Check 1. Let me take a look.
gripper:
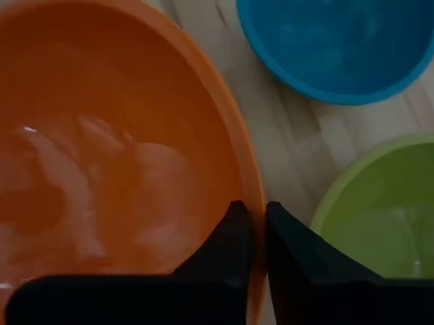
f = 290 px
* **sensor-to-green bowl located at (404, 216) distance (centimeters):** 23
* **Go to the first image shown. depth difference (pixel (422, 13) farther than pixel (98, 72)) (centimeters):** 8
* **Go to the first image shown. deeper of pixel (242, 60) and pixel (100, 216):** pixel (242, 60)
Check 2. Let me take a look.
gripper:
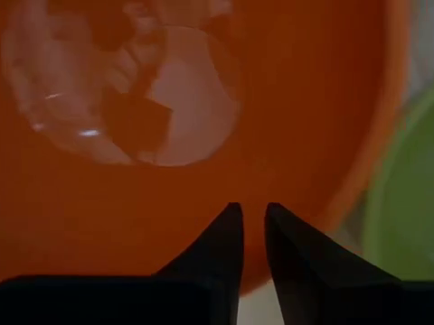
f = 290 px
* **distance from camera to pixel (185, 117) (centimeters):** 18
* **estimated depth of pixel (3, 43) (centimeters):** 16
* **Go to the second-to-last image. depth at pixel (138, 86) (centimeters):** 14
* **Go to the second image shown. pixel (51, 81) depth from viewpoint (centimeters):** 17
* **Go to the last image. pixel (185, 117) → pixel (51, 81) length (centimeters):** 8
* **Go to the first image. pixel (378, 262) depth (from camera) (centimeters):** 24
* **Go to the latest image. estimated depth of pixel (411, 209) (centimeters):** 19
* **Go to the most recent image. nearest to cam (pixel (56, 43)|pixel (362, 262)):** pixel (362, 262)
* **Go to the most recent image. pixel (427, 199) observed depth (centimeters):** 19
